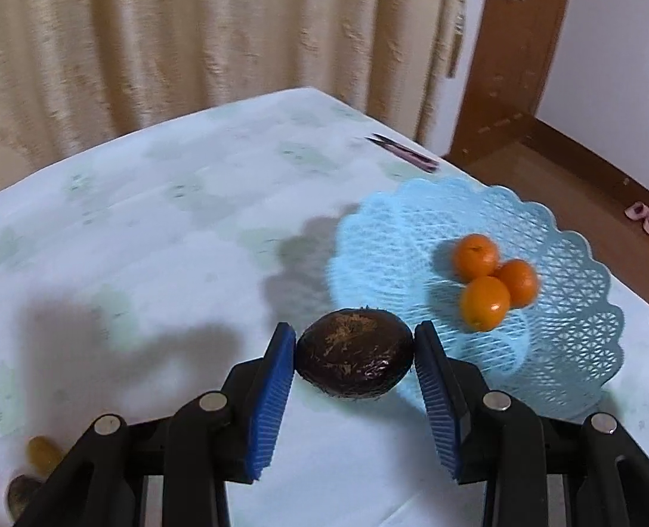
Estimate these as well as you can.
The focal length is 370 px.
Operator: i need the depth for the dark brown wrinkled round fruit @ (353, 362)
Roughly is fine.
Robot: 11 centimeters
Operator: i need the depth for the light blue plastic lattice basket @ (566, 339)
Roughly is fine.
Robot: 22 centimeters
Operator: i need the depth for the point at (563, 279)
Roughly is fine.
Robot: 25 centimeters
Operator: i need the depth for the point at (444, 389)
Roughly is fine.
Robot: 8 centimeters
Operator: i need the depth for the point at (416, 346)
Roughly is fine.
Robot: 11 centimeters
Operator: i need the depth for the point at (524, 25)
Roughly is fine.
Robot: 128 centimeters
